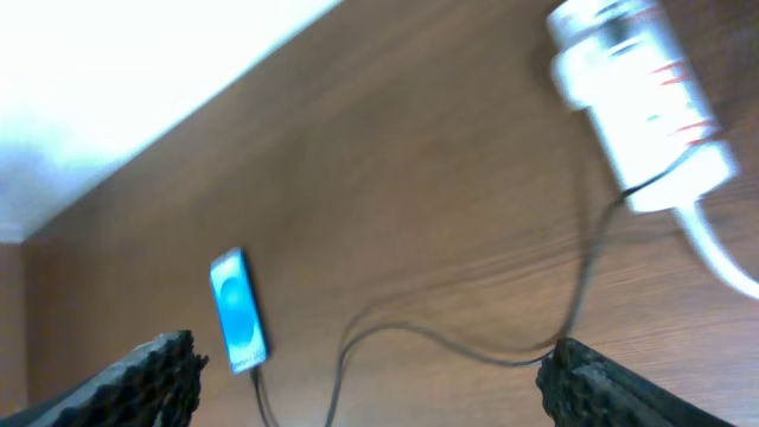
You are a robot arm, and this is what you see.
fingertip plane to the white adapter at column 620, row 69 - 253 millimeters
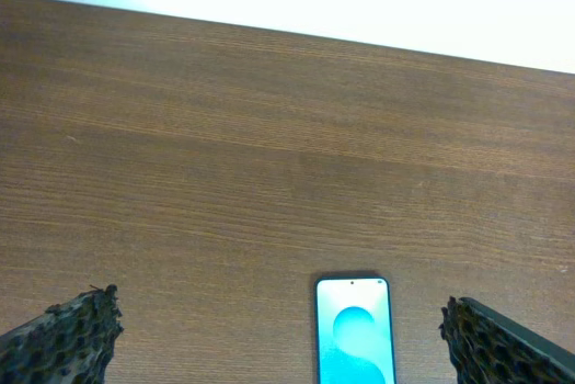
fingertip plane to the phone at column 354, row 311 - 190 millimeters
